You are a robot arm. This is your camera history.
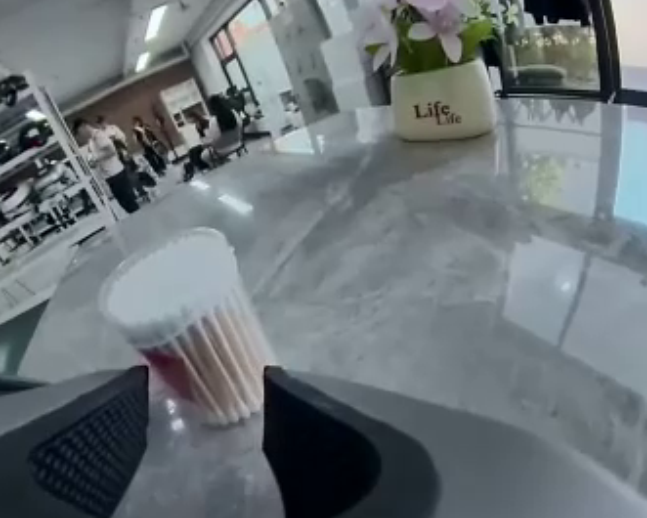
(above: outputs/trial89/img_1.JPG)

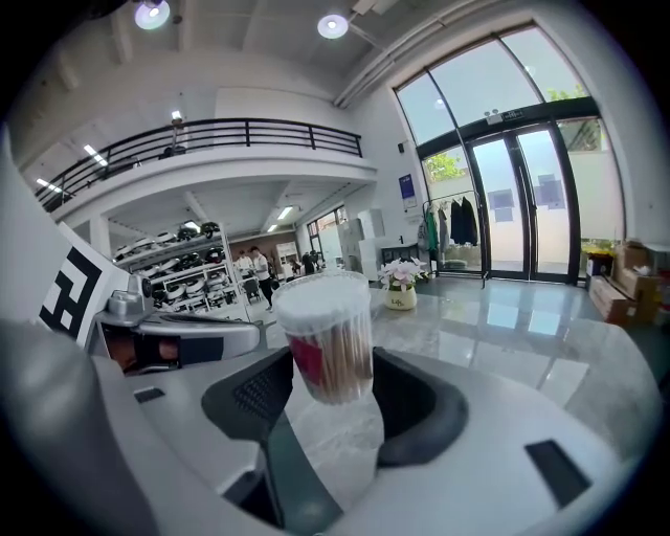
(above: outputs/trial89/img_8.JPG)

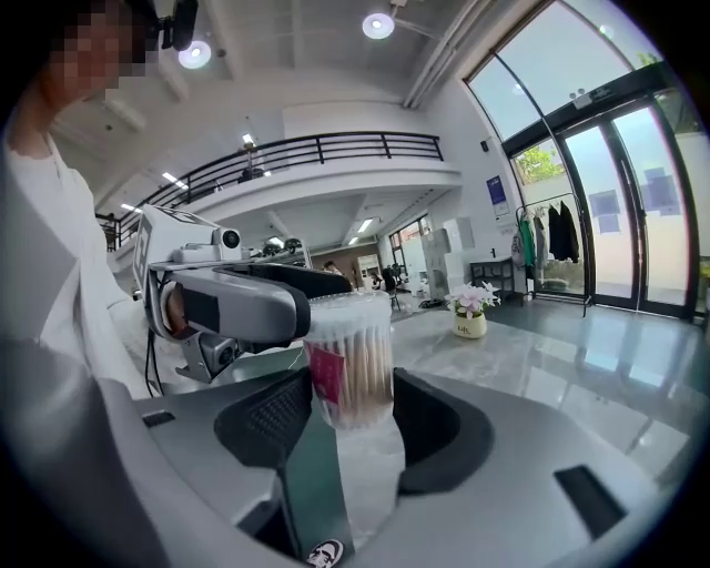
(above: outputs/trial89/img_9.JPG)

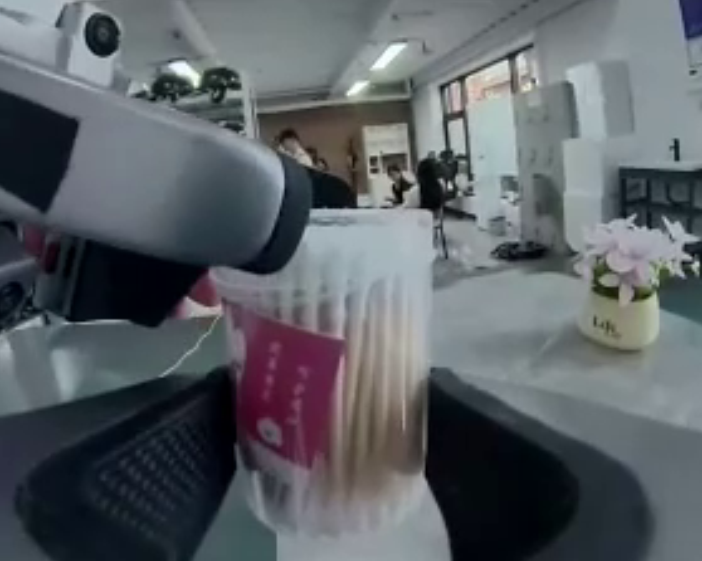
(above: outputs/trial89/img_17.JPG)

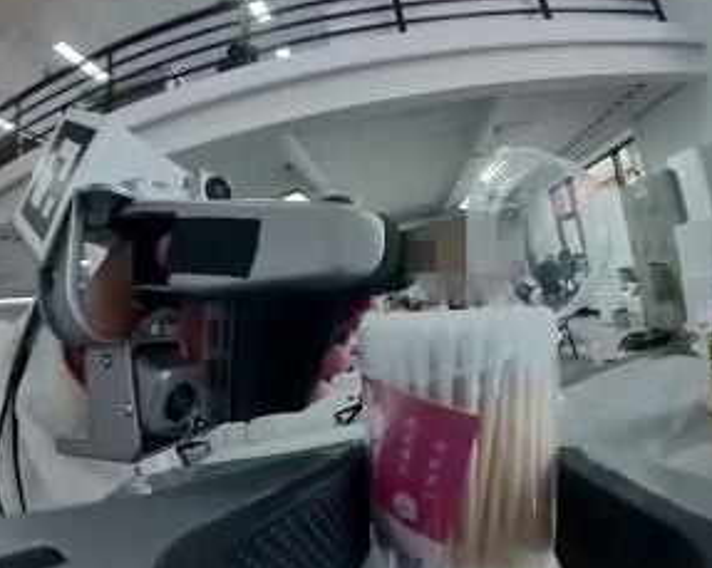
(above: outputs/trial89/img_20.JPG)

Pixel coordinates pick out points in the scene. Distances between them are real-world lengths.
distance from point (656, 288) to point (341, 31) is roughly one hundred fifty inches
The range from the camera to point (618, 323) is one hundred sixty-two inches.
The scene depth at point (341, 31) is one hundred six inches.
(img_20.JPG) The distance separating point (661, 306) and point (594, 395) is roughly one hundred thirty-five inches.
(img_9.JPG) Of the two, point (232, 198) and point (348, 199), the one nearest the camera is point (232, 198).
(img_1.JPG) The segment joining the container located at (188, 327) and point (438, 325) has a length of five inches.
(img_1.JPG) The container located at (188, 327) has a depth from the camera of three inches.
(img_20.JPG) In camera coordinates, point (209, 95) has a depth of one hundred two inches.
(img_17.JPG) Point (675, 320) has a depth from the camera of twenty-two inches.
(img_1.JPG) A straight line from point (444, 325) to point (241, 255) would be six inches long.
